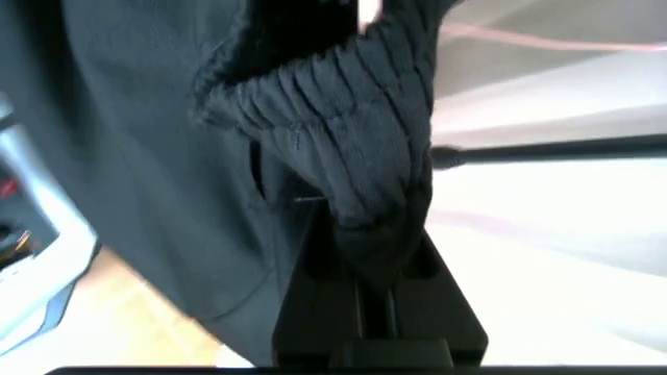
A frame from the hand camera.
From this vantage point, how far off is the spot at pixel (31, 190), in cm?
69.9 cm
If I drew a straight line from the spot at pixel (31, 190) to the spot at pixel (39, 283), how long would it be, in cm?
19.8 cm
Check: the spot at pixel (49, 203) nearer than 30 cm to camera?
no
